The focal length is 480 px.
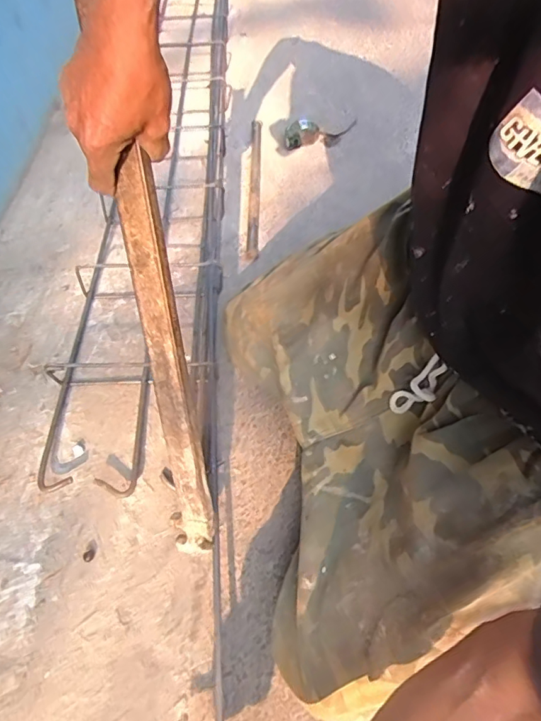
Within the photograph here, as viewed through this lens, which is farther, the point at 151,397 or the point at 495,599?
the point at 151,397

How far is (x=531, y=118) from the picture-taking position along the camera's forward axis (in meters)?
0.211

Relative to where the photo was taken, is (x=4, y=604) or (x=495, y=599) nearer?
(x=495, y=599)

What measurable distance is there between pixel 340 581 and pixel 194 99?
4.468 ft

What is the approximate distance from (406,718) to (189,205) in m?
0.973

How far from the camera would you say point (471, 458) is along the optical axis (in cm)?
43.1

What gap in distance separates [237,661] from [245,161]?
1.016m

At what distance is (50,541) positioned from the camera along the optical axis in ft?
1.987

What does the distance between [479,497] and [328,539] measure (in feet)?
0.539

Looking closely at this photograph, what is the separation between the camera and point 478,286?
1.007 ft

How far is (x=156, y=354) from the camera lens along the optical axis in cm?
46.2

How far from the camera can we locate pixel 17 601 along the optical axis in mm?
562

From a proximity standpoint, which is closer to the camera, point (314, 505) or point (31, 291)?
point (314, 505)

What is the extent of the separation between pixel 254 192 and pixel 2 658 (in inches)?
35.89

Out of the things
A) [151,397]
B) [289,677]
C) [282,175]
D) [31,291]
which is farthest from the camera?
[282,175]

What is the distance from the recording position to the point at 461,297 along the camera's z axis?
12.85 inches

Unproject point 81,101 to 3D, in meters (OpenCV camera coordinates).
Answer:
(-0.141, -0.193, 0.342)

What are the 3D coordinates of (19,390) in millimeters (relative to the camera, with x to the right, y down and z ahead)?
(-398, 46, 731)

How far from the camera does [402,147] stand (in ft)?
3.755

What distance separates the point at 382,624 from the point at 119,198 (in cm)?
43.3

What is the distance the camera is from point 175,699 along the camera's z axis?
1.725ft

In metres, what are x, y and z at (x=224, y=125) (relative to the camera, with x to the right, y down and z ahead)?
(-0.124, -0.625, 1.247)

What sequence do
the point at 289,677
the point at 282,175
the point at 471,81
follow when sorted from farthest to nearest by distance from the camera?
1. the point at 282,175
2. the point at 289,677
3. the point at 471,81
